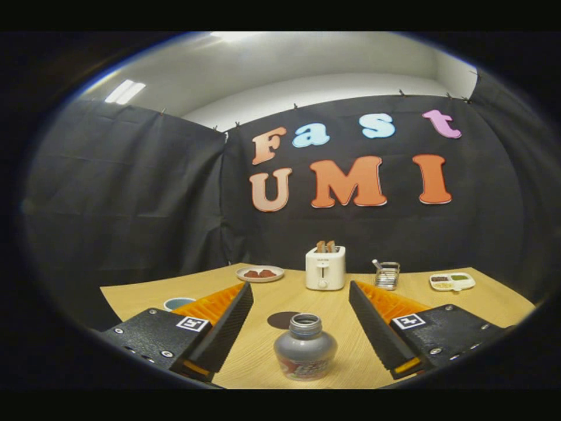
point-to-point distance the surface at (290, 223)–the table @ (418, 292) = 28.4 inches.
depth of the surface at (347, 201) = 33.9 inches.
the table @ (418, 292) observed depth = 16.7 inches.
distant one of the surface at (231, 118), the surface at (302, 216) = The surface at (231, 118).
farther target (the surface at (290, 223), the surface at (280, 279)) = The surface at (290, 223).
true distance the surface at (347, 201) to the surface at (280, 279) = 20.0 inches.
